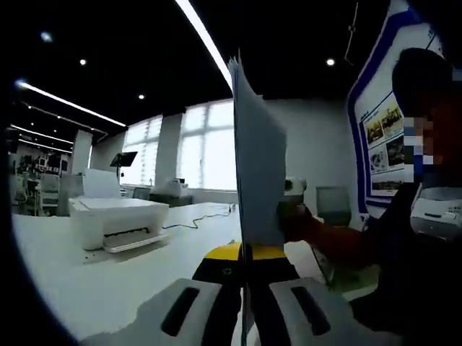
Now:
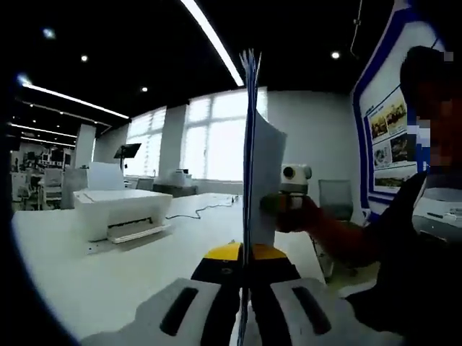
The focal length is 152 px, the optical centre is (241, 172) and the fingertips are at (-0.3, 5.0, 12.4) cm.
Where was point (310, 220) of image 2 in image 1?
[308, 225]
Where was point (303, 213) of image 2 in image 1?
[301, 218]
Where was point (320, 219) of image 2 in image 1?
[318, 225]
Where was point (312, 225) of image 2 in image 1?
[310, 233]
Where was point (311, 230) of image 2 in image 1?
[309, 235]
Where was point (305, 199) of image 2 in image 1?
[303, 207]
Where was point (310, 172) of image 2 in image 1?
[306, 184]
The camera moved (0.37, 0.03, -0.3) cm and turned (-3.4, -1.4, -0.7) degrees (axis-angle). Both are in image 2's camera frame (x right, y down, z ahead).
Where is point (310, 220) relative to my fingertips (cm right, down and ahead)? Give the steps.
In image 1: (308, 225)
Lens distortion: too large to triangulate
Depth by eye ~ 30.8 cm
Right of the camera ~ 15.5 cm
Down from the camera ~ 10.8 cm
Offset = (right, down, depth) - fingertips = (15.5, 10.8, 30.8) - (-0.3, 5.0, 12.4) = (15.8, 5.8, 18.4) cm
Would closing now pinch that exact spot? no
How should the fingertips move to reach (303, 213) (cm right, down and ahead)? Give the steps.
In image 1: (301, 218)
Lens distortion: small
Corrected for the turn = (301, 218) rotated by (3.4, 1.4, 0.7) degrees = (304, 209)
Disparity in y = 209 - 213 = -4 px, too small to triangulate
Depth by eye ~ 30.4 cm
Right of the camera ~ 13.5 cm
Down from the camera ~ 8.8 cm
Offset = (right, down, depth) - fingertips = (13.5, 8.8, 30.4) - (-0.3, 5.0, 12.4) = (13.8, 3.8, 18.0) cm
Would closing now pinch that exact spot? no
